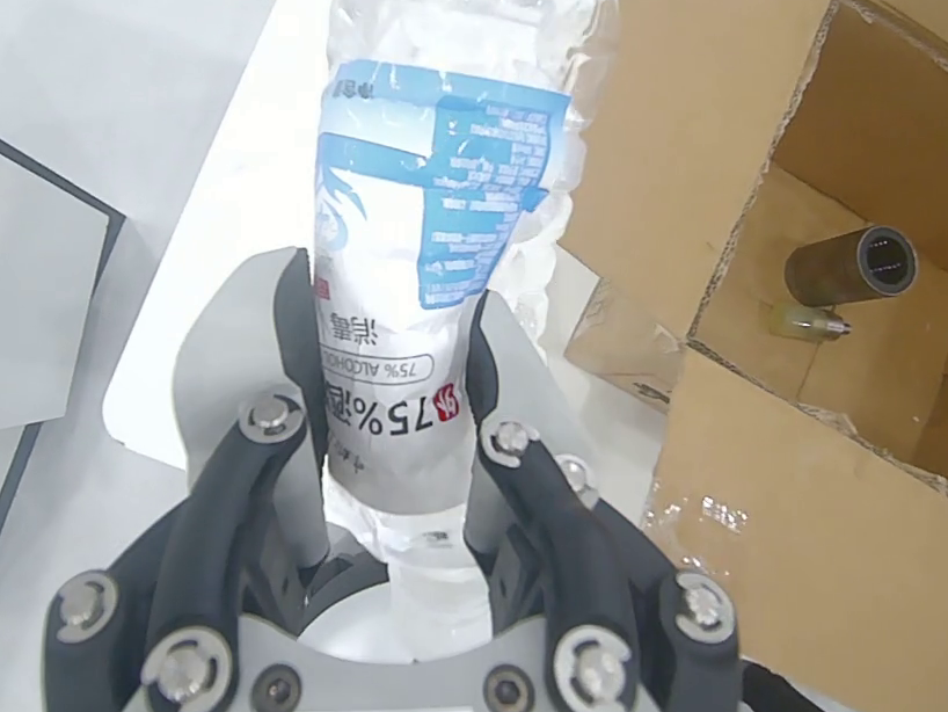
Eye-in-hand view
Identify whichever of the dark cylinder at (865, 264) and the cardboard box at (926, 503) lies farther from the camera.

the dark cylinder

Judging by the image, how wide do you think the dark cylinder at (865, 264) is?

4.9 centimetres

